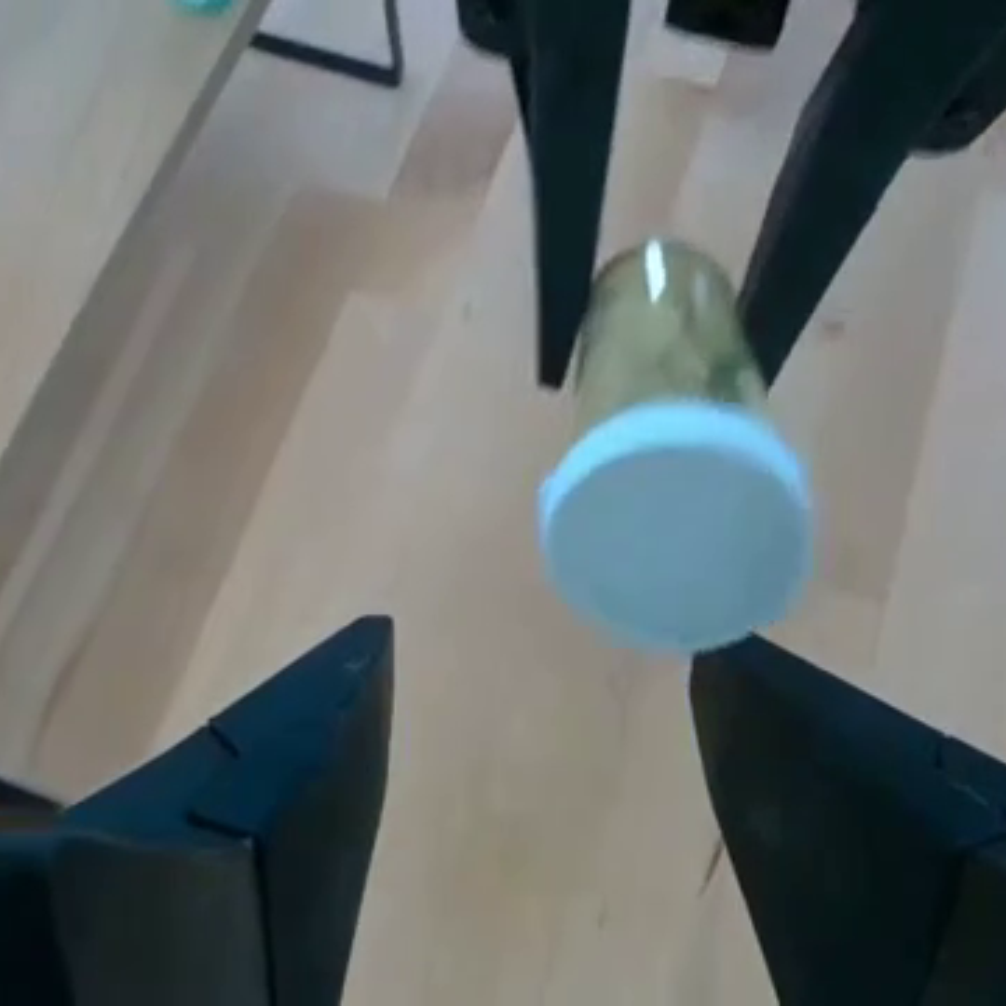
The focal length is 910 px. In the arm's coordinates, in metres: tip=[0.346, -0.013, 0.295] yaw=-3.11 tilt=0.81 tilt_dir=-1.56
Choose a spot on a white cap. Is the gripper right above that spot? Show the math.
White cap: at (672, 526)
Spot straight below the gripper: (546, 670)
Error right in the image ≈ 0.009 m
Error up in the image ≈ 0.006 m
Image right, in the arm's axes = (cos(yaw), sin(yaw)) = (cos(-3.11), sin(-3.11)) = (-1.000, -0.032)
Image up, in the arm's axes = (-sin(yaw), cos(yaw)) = (0.032, -1.000)
Move = error right · image right + error up · image up = 0.009 · (-1.000, -0.032) + 0.006 · (0.032, -1.000) = (-0.009, -0.006) m
New position = tip + move = (0.346, -0.013) + (-0.009, -0.006) = (0.337, -0.019) m
Length of the move = √((-0.009)² + (-0.006)²) = 0.011 m
Lined up (within 0.02 m)? 0.011 < 0.02, so yes
